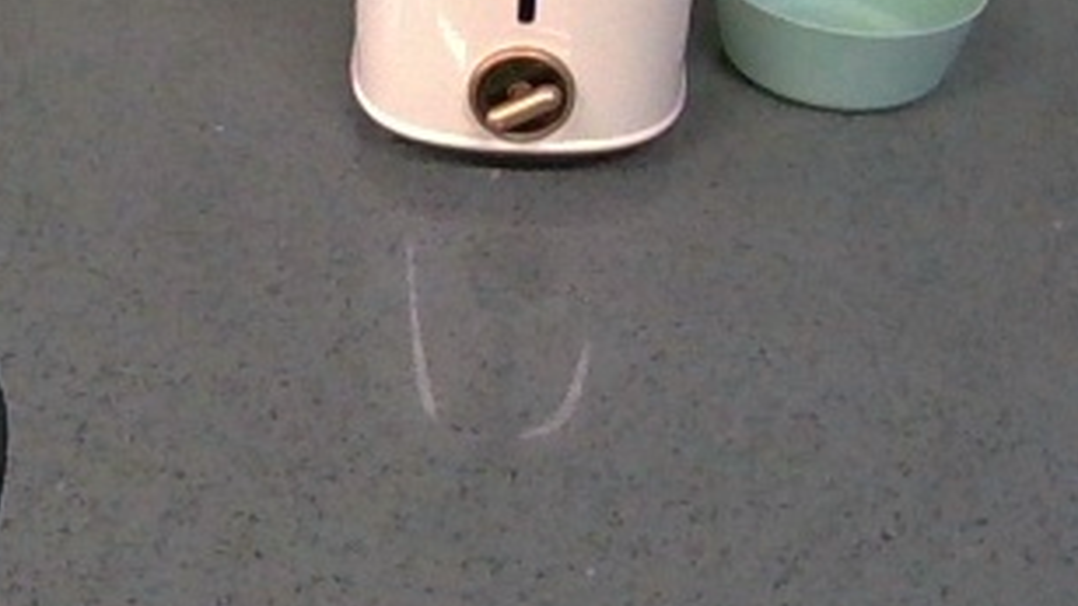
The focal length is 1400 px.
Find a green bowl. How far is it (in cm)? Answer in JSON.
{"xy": [862, 47], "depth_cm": 56.3}
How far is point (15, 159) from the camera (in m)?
0.559
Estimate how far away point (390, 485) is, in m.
0.413
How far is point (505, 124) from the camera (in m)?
0.519
